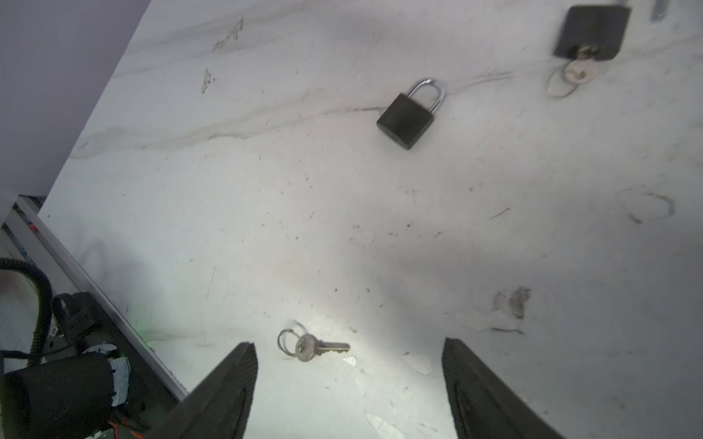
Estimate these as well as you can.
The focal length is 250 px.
To line the padlock @ [406, 119] up with the gripper, the robot's other arm would have to move it in this image to the left.
The way the key @ [308, 346] must go, vertically in the frame, to land at the padlock @ [406, 119] is up.
The gripper backs away from the key @ [308, 346] by moving to the right.
